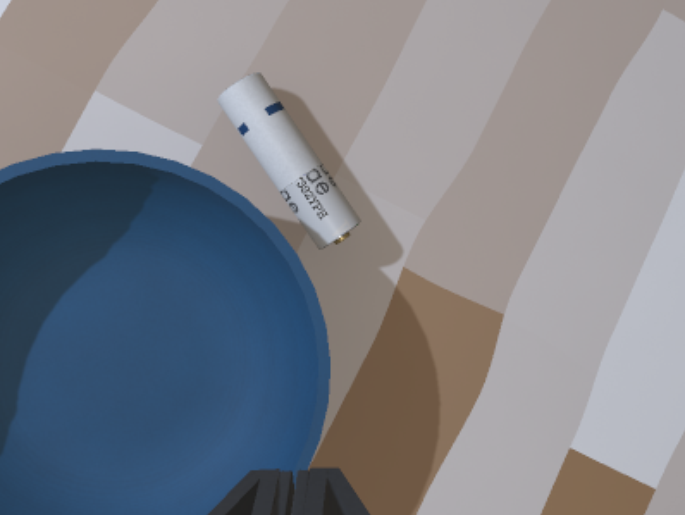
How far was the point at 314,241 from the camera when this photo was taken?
205 mm

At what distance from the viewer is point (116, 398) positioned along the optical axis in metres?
0.205

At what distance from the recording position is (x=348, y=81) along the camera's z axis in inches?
8.38

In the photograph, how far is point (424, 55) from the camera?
0.704ft

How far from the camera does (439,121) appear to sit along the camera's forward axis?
215 millimetres

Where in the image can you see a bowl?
(81, 372)

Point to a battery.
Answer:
(288,161)

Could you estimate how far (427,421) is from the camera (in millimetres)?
217

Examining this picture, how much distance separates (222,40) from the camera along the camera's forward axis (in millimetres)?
210

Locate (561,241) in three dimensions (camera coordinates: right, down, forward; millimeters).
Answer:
(67, -5, 219)

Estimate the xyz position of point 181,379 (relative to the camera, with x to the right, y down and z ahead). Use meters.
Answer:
(-0.043, 0.033, 0.207)

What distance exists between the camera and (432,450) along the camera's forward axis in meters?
0.217
